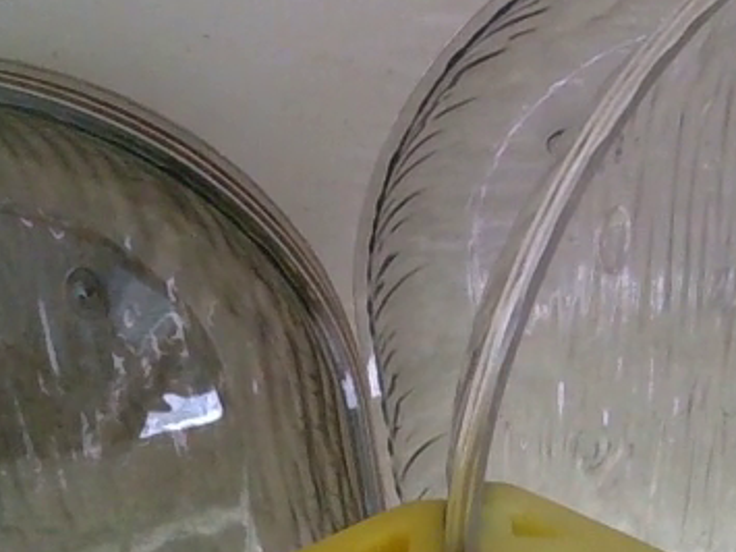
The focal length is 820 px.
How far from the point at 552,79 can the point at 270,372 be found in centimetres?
6.4

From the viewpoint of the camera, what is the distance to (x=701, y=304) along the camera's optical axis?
13.1 cm

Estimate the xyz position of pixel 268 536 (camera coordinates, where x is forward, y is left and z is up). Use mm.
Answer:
(141, 16, -43)

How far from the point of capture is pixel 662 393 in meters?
0.134

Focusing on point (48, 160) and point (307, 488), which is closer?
point (48, 160)

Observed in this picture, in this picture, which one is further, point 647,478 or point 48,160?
point 647,478

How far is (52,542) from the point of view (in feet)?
0.466

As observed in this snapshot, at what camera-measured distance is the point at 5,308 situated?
0.125m

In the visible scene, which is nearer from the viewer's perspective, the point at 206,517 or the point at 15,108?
the point at 15,108

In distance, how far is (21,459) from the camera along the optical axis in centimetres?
13.6

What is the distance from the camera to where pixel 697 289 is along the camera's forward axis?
13.0cm

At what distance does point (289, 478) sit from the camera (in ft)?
0.448

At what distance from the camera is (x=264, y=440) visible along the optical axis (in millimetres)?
135

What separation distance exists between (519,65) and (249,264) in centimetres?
5.2

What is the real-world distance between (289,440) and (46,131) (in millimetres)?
59

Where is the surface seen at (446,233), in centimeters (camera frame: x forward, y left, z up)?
(13.2, -1.3, 0.7)

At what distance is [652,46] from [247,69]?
0.064 meters

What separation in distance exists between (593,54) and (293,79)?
0.049m

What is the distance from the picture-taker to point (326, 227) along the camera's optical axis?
145 millimetres

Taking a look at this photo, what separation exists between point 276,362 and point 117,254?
0.029m

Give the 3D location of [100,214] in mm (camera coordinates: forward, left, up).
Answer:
(119, 37, 9)
